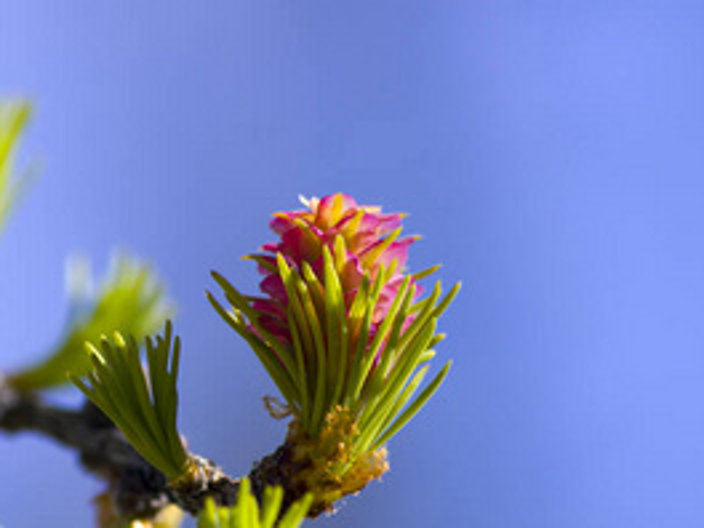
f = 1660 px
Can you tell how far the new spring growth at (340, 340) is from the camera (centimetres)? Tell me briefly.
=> The new spring growth at (340, 340) lies at roughly 10.2 cm from the camera.
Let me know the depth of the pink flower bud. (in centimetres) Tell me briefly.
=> Seen from the camera, the pink flower bud lies at a depth of 10.3 cm.
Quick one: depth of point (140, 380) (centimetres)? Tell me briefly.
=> Point (140, 380) appears at a camera distance of 10.1 cm.
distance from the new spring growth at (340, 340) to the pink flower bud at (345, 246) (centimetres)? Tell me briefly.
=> Straight-line distance, the new spring growth at (340, 340) to the pink flower bud at (345, 246): 0.6 cm.
